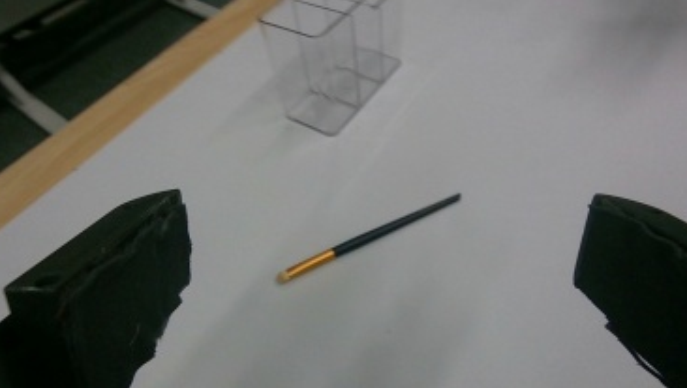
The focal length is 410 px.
[INFO] 3D distance between pixel (72, 188) and the brush near (368, 238): 27.2 centimeters
[INFO] the brush near (368, 238) z-depth: 30.0 centimeters
[INFO] distance between pixel (205, 100) and pixel (143, 25): 164.8 centimeters
[INFO] pixel (109, 274) or pixel (325, 14) farther away: Pixel (325, 14)
[INFO] nearest pick (pixel (205, 100), pixel (87, 259)): Pixel (87, 259)
[INFO] pixel (556, 53) z-depth: 41.1 centimeters
